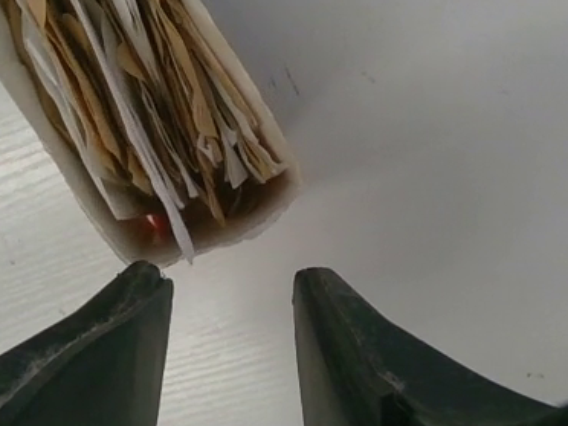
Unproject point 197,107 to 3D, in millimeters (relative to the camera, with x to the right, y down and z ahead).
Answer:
(-23, -28, 172)

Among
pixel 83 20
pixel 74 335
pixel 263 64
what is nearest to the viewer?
pixel 74 335

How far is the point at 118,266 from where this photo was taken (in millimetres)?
311

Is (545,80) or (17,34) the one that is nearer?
(17,34)

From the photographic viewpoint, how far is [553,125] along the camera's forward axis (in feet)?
1.033

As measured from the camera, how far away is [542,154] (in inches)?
12.46

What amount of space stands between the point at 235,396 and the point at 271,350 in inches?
1.14

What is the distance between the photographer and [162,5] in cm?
18.0

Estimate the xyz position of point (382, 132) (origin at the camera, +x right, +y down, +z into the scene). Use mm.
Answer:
(45, -38, 310)

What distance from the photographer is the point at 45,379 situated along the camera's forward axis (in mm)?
80

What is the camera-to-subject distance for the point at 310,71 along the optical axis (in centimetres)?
30.5

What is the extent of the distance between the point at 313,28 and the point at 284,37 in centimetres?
1.4

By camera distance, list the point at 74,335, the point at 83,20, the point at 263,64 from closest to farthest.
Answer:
the point at 74,335 → the point at 83,20 → the point at 263,64

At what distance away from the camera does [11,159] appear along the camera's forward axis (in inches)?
11.91

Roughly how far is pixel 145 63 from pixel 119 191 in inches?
1.48

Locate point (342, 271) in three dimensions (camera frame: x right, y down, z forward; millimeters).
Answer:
(27, 27, 318)

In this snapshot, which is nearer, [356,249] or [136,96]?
[136,96]

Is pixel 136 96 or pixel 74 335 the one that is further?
pixel 136 96

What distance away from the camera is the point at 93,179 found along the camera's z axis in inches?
6.72

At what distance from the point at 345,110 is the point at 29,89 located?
0.168 meters

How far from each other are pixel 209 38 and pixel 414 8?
0.512ft

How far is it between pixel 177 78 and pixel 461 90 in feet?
0.562

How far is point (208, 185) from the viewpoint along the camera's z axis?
0.619ft
